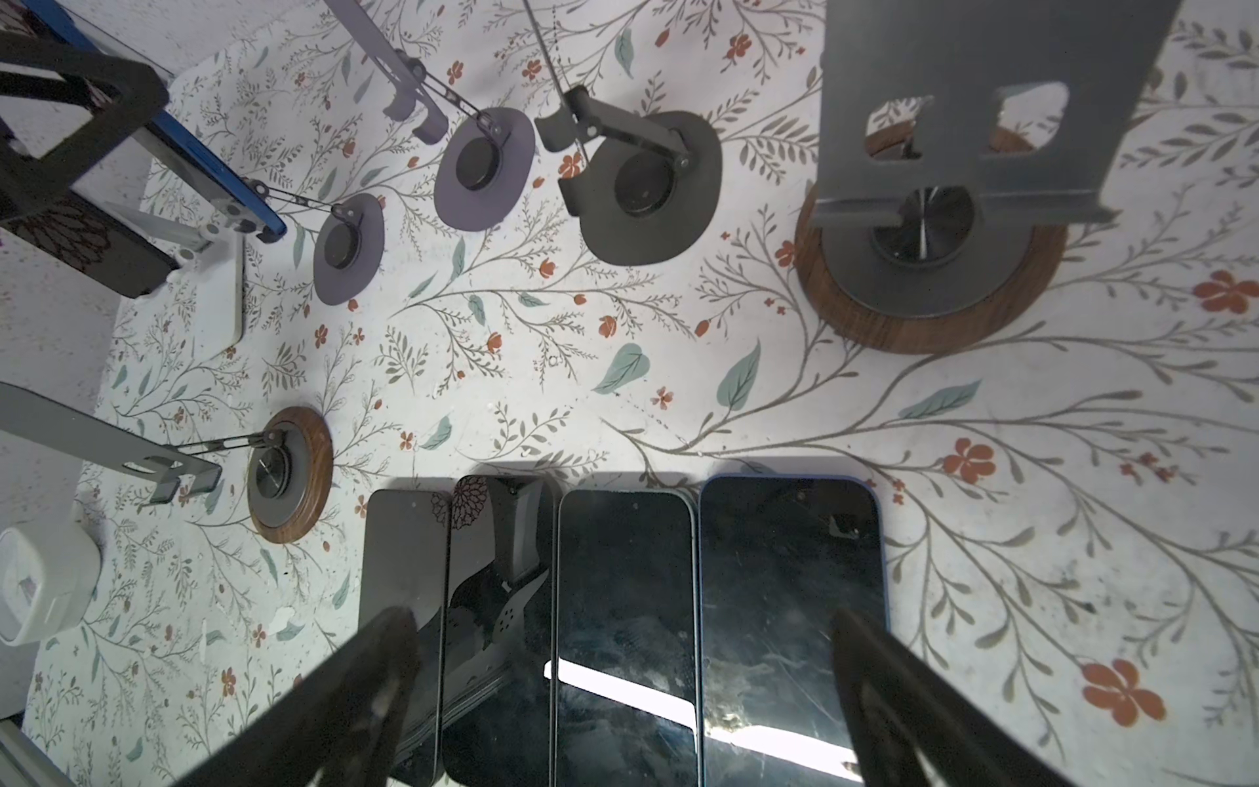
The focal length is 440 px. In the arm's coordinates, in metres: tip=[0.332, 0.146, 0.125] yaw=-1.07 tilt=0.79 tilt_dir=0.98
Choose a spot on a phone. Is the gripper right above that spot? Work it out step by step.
Phone: at (623, 665)
Spot straight below the gripper: (730, 564)
Gap right in the picture ≈ -0.051 m
Gap up in the picture ≈ -0.045 m
Picture right, in the arm's axes = (cos(yaw), sin(yaw)) = (cos(-1.07), sin(-1.07)) = (0.480, -0.877)
Picture up, in the arm's axes = (-sin(yaw), cos(yaw)) = (0.877, 0.480)
Move = gap right · picture right + gap up · picture up = -0.051 · (0.480, -0.877) + (-0.045) · (0.877, 0.480) = (-0.064, 0.023) m
New position = tip + move = (0.332, 0.146) + (-0.064, 0.023) = (0.268, 0.169) m
Length of the move = √((-0.064)² + 0.023²) = 0.068 m
Lined up (within 0.02 m)? 0.068 ≥ 0.02, so no
